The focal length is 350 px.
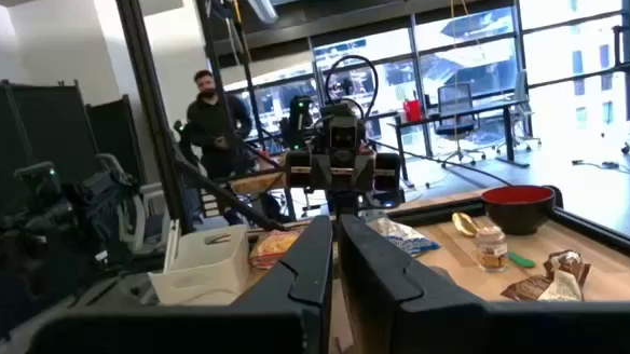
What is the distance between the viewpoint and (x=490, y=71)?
3999 mm

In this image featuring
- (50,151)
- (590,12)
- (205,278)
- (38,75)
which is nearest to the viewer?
(205,278)

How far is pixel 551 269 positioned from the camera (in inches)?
17.54

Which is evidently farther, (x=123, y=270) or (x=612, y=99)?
(x=612, y=99)

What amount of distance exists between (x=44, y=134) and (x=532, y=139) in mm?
4669

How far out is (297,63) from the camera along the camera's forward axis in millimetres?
3846

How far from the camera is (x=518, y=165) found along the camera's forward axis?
3.954 metres

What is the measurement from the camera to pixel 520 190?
659mm

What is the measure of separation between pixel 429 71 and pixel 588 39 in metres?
1.723

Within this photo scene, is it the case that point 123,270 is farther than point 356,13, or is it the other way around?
point 356,13

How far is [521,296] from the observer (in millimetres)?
425

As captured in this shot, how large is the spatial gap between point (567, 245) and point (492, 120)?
3.928 metres

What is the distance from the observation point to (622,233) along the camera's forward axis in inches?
20.26

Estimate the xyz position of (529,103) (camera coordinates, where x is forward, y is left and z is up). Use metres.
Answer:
(3.995, -2.423, 0.837)

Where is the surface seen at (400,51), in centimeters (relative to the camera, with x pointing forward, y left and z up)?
(393.0, -95.7, 140.4)

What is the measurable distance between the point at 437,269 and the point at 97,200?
0.748m

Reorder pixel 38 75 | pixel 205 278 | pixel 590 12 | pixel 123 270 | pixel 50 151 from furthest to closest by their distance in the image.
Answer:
pixel 590 12
pixel 38 75
pixel 50 151
pixel 123 270
pixel 205 278

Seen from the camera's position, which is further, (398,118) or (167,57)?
(398,118)

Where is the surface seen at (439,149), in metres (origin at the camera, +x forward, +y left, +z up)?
(4.052, -1.426, 0.316)

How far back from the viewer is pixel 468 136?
403.6cm

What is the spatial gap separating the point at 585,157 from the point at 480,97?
4.139 ft

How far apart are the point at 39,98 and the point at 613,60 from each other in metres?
5.396

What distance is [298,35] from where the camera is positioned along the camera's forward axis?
151.21 inches
